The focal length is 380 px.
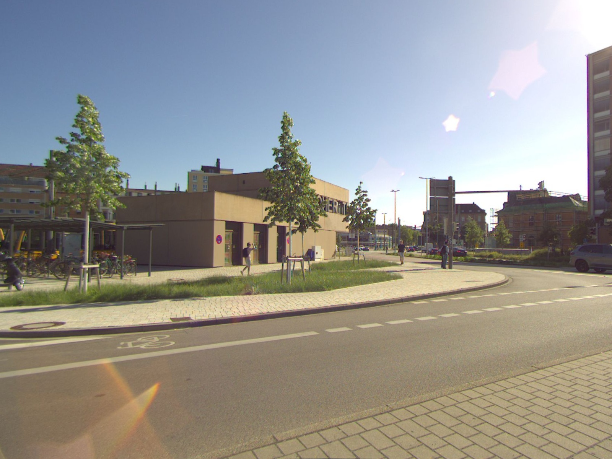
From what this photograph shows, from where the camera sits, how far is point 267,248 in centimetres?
2882

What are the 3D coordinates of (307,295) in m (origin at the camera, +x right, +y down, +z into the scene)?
(0.05, 1.74, 10.41)

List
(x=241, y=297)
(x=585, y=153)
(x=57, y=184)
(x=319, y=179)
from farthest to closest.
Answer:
(x=585, y=153) > (x=319, y=179) > (x=57, y=184) > (x=241, y=297)

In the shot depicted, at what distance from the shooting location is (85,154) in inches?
479

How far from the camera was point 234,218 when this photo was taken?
2610 cm

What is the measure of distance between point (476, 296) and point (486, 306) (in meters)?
1.61

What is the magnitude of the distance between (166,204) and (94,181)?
45.2 feet

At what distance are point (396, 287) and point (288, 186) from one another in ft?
16.1

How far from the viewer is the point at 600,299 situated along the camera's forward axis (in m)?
9.09

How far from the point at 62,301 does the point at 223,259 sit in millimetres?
14490

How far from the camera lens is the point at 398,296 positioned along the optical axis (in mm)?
9995

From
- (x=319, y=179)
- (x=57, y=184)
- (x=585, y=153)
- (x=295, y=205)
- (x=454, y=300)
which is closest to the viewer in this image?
(x=454, y=300)

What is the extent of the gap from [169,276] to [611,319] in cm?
1686

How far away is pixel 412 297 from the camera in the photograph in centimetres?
1033

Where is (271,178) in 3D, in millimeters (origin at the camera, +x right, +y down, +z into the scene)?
(-1297, -1884, 14671)

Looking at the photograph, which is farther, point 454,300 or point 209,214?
point 209,214

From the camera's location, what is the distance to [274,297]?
10111mm

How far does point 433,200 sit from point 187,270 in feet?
54.7

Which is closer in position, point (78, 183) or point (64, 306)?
point (64, 306)

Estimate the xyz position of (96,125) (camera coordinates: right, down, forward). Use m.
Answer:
(-6.41, -3.06, 12.08)

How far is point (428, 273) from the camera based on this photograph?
18158 millimetres

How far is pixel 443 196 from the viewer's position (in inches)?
1018

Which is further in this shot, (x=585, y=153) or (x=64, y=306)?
(x=585, y=153)
